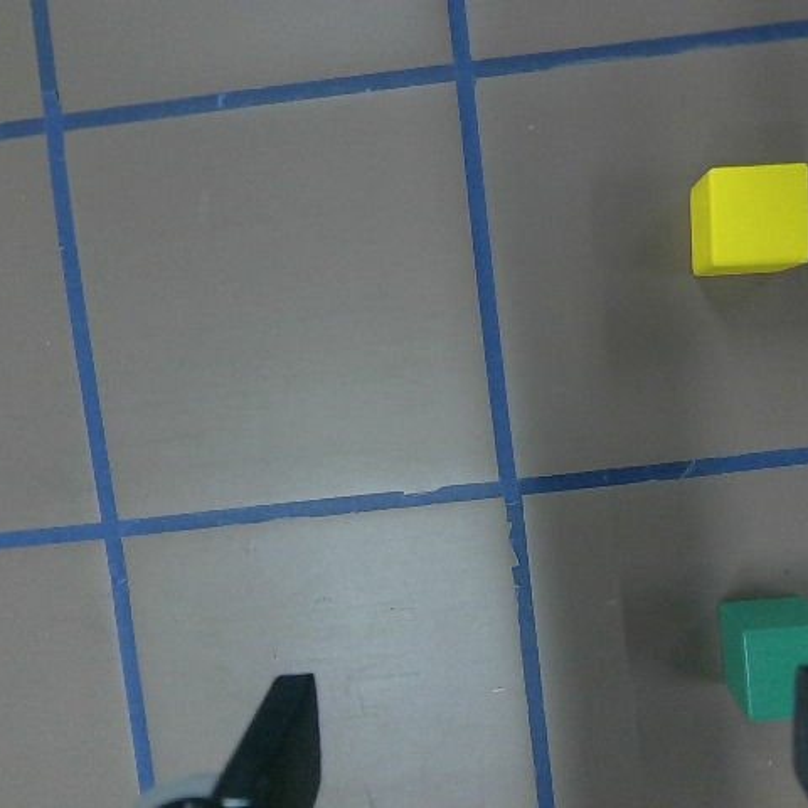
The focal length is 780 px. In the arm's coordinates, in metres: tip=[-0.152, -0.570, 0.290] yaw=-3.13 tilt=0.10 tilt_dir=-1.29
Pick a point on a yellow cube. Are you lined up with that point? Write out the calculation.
Yellow cube: pixel (748, 209)
Where the gripper would land: (528, 496)
Gap right in the image: about 0.112 m
Gap up in the image: about 0.149 m
Image right, in the arm's axes = (cos(yaw), sin(yaw)) = (cos(-3.13), sin(-3.13)) = (-1.000, -0.012)
Image up, in the arm's axes = (-sin(yaw), cos(yaw)) = (0.012, -1.000)
Move = gap right * image right + gap up * image up = 0.112 * (-1.000, -0.012) + 0.149 * (0.012, -1.000) = (-0.110, -0.150) m
Target = tip + move = (-0.152, -0.570) + (-0.110, -0.150) = (-0.262, -0.720) m
Length of the move = sqrt((-0.110)^2 + (-0.150)^2) = 0.186 m
Lined up (within 0.02 m)? 0.186 >= 0.02, so no
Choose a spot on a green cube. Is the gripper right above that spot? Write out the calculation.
Green cube: pixel (775, 635)
Where the gripper would land: (528, 496)
Gap right in the image: about 0.125 m
Gap up in the image: about -0.069 m
Image right, in the arm's axes = (cos(yaw), sin(yaw)) = (cos(-3.13), sin(-3.13)) = (-1.000, -0.012)
Image up, in the arm's axes = (-sin(yaw), cos(yaw)) = (0.012, -1.000)
Move = gap right * image right + gap up * image up = 0.125 * (-1.000, -0.012) + (-0.069) * (0.012, -1.000) = (-0.126, 0.068) m
Target = tip + move = (-0.152, -0.570) + (-0.126, 0.068) = (-0.278, -0.502) m
Length of the move = sqrt((-0.126)^2 + 0.068^2) = 0.143 m
Lined up (within 0.02 m)? 0.143 >= 0.02, so no
